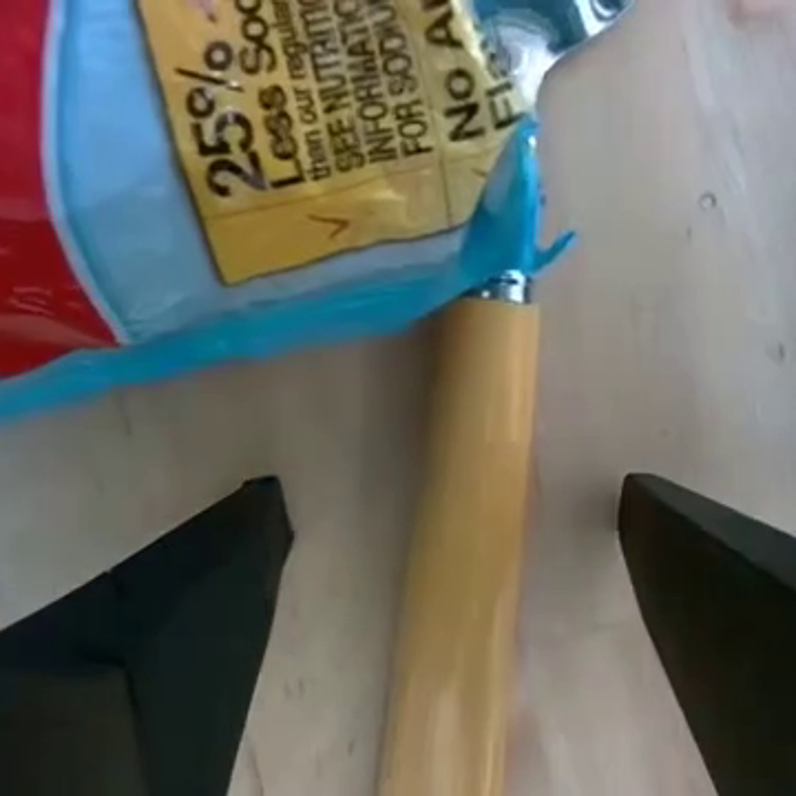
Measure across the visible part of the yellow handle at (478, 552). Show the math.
Actual span ~ 1.5 cm
Endpoints: (413, 545), (521, 557)
Apparent span = sqrt((521 - 413)**2 + (557 - 545)**2) = 109 px
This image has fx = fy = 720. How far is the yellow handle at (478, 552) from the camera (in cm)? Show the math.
Depth = focal length * actual span / apparent span = 720 * 1.5 / 109 = 9.9 cm
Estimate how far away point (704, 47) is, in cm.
10.1
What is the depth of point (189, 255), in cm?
6.8
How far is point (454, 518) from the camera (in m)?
0.095
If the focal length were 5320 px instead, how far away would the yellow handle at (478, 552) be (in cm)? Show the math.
Depth = focal length * actual span / apparent span = 5320 * 1.5 / 109 = 73.2 cm
